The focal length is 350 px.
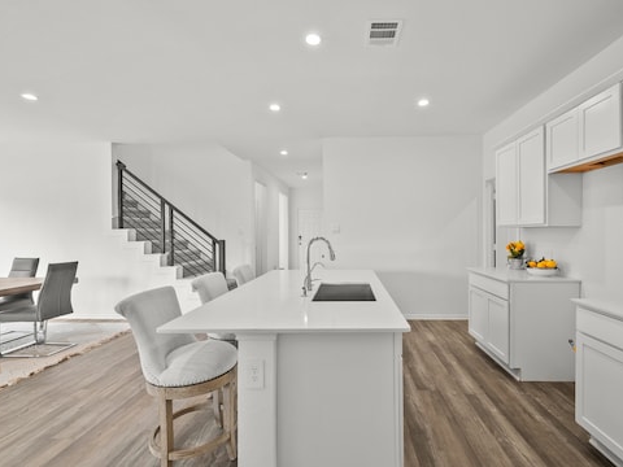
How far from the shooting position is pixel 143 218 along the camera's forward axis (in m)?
6.74

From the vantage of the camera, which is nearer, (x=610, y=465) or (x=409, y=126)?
(x=610, y=465)

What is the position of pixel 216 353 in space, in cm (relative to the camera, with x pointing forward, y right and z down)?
(193, -50, 64)

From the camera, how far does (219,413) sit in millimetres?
2302

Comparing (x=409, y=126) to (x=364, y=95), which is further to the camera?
(x=409, y=126)

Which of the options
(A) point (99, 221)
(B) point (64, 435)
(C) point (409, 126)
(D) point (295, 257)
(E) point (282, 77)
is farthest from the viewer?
(D) point (295, 257)

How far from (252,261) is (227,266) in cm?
57

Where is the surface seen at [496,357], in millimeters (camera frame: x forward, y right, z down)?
(3120, 1726, 1152)

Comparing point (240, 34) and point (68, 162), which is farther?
point (68, 162)

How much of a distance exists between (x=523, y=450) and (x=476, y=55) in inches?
108

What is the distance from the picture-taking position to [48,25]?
8.13 feet

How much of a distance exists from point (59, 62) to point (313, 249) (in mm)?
5679

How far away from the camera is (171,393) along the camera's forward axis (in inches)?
69.3

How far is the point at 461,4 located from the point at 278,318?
213 cm

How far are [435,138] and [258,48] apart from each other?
3.10 metres

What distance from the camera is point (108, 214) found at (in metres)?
5.68

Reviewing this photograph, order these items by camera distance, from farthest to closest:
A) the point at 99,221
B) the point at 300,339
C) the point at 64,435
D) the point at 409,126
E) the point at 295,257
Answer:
1. the point at 295,257
2. the point at 99,221
3. the point at 409,126
4. the point at 64,435
5. the point at 300,339

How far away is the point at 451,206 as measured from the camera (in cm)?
487

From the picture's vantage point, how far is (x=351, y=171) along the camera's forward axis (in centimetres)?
501

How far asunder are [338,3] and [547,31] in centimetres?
149

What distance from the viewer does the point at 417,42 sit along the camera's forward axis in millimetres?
2489

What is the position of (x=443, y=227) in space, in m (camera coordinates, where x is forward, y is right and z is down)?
(4.88, 1.90, -0.08)

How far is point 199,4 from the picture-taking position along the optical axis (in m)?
2.19
